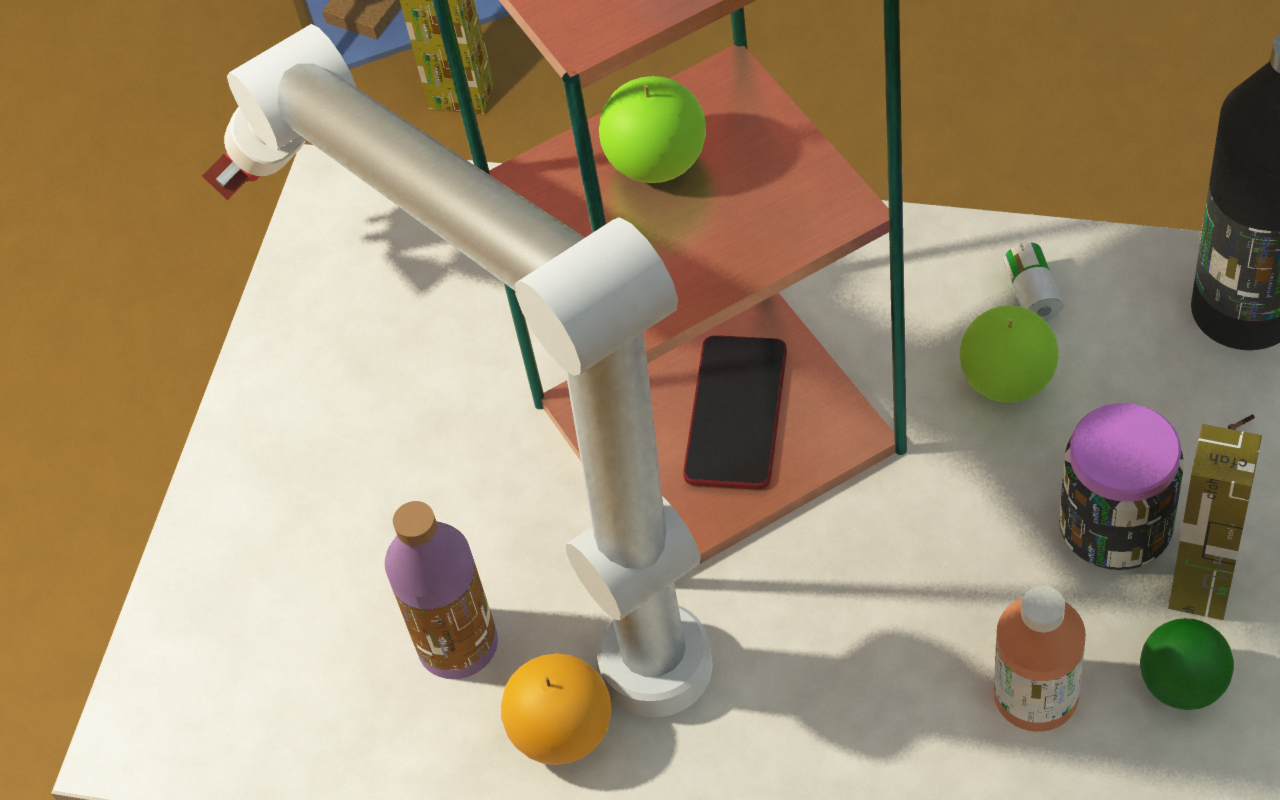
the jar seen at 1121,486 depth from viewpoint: 1.67 metres.
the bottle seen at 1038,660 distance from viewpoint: 1.60 metres.
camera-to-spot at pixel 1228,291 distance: 1.80 metres.
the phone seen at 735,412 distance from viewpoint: 1.85 metres.
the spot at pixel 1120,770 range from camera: 1.66 metres.
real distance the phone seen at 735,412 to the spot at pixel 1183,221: 1.11 metres.
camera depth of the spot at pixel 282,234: 2.03 metres.
